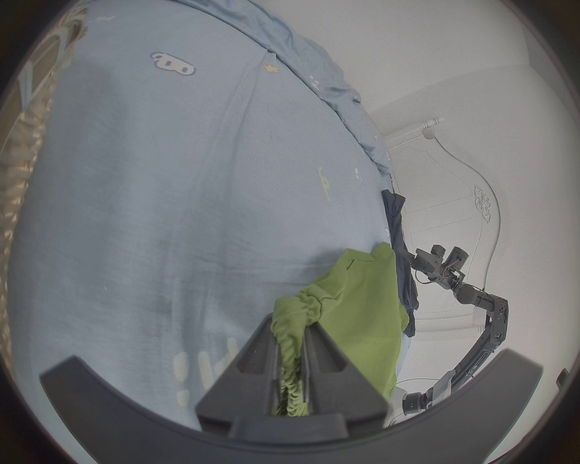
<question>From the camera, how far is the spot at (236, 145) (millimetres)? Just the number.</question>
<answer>117</answer>
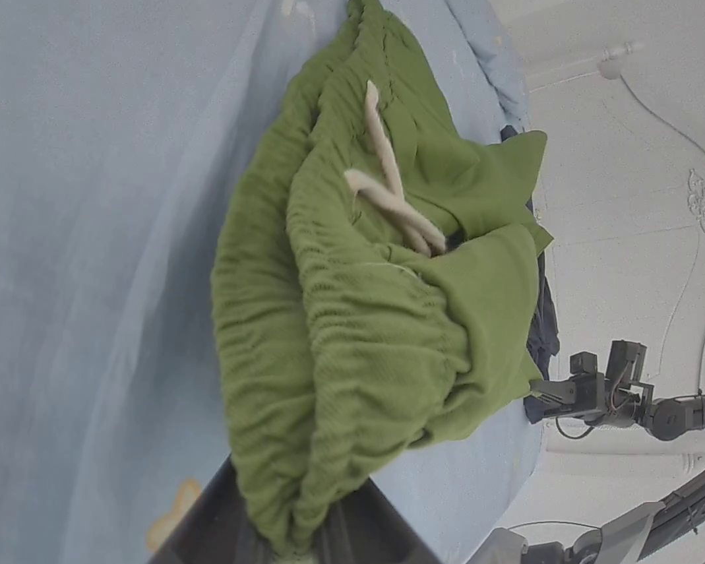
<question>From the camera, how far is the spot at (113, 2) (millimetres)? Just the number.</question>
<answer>74</answer>
